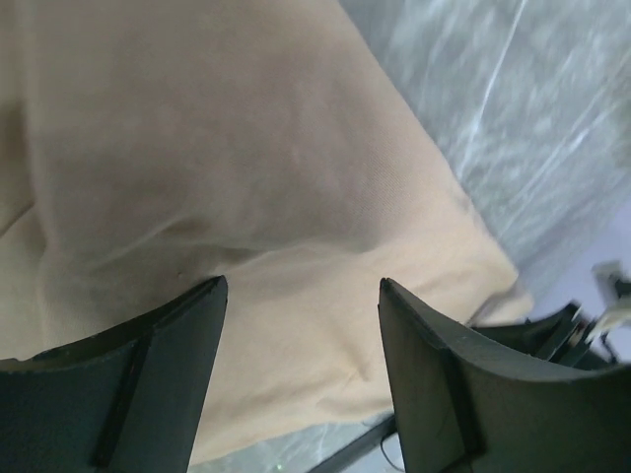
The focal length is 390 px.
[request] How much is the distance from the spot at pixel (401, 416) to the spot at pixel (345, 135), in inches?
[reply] Close to 3.6 inches.
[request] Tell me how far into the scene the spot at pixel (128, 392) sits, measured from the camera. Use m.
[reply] It's roughly 0.077 meters from the lens.
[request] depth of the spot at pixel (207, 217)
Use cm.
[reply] Its depth is about 12.0 centimeters.
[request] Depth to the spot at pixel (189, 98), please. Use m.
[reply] 0.100 meters from the camera.
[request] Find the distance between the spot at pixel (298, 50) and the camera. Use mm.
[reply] About 108 millimeters.
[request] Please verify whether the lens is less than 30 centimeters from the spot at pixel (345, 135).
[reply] yes
